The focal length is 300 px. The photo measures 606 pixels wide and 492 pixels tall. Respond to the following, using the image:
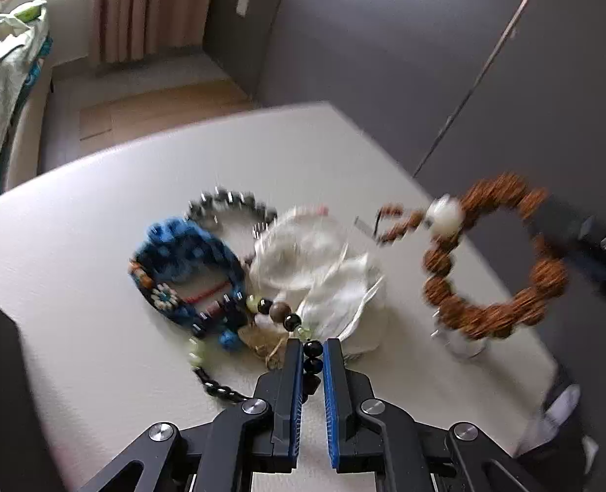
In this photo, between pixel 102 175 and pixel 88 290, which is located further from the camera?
pixel 102 175

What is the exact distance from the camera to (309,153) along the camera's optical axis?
0.820 feet

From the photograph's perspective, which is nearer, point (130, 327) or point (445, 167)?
point (130, 327)

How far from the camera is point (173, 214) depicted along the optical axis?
0.596 ft

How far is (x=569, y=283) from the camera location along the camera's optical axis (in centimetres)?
39.6

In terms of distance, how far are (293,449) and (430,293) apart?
113 millimetres

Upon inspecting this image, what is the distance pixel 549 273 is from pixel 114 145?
106.0cm

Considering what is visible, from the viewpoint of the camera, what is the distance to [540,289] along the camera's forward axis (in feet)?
0.334

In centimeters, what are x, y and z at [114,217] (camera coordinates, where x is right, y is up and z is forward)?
(-12.2, 2.1, 16.8)

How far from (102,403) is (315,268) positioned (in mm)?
136

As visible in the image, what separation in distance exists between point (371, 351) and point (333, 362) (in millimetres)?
72

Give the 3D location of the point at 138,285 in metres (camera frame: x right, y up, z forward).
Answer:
(-0.085, -0.019, 0.139)

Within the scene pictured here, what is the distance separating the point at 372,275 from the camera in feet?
0.547

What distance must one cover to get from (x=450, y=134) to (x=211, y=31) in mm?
1317

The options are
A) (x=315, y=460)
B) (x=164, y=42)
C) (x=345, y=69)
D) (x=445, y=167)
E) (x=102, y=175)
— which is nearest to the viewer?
(x=315, y=460)

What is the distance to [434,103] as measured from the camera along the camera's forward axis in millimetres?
534

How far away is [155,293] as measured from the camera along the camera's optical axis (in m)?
0.140

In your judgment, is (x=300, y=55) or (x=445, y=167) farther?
(x=300, y=55)

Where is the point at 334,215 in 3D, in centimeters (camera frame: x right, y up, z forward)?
(2.3, 2.2, 21.5)

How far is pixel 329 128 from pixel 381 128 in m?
0.455

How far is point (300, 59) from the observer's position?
31.63 inches

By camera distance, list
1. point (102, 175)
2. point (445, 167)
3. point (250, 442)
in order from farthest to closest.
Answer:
point (445, 167) > point (102, 175) > point (250, 442)

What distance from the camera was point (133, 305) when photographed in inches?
5.58
